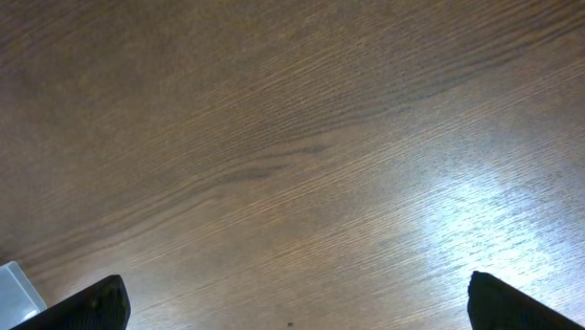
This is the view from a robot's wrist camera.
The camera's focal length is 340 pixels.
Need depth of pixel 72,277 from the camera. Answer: I'd estimate 32.1 centimeters.
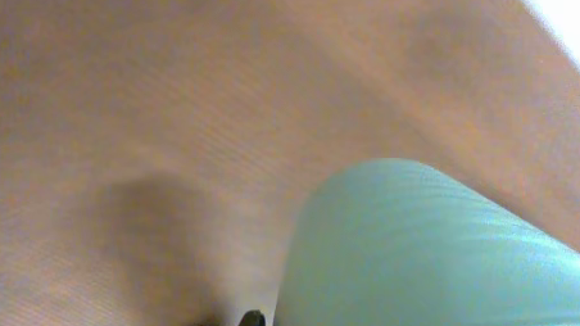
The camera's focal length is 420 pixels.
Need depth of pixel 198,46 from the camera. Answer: I'd estimate 25.7 centimeters.
